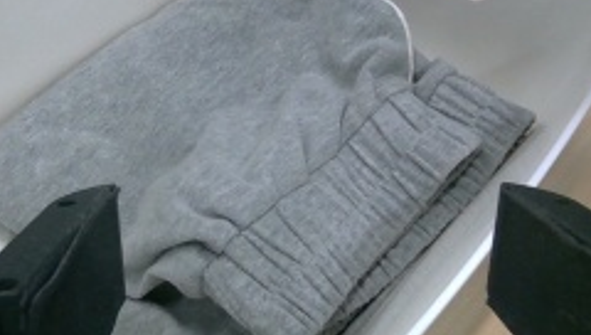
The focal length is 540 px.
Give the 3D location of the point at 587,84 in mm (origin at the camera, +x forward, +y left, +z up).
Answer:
(218, -115, 33)

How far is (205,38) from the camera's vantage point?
0.890 ft

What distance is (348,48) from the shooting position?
26.1 centimetres

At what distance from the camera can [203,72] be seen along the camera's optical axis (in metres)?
0.267

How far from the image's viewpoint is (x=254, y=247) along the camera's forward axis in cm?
18.9

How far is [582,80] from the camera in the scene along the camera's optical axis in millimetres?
237

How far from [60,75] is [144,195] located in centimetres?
8.1

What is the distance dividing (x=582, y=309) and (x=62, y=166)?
0.210 m

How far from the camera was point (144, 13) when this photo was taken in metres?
0.279

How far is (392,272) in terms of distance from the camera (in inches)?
8.50

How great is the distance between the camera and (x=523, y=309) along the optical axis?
0.300 ft

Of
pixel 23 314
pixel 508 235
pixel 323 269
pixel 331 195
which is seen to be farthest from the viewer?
pixel 331 195

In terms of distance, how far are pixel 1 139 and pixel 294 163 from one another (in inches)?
5.23

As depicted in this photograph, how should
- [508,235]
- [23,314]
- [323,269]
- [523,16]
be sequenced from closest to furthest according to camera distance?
1. [23,314]
2. [508,235]
3. [323,269]
4. [523,16]

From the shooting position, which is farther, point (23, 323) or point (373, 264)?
point (373, 264)

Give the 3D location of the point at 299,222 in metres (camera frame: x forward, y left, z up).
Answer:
(0.200, -0.001, -0.021)

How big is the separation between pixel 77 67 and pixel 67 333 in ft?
0.684

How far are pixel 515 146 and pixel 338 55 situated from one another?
0.091 m

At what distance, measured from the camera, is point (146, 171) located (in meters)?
0.237

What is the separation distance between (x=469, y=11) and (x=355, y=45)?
0.077 m

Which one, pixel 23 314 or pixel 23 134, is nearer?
pixel 23 314

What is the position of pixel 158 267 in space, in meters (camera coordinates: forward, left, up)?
(0.191, 0.050, -0.036)

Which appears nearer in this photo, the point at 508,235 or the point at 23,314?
the point at 23,314
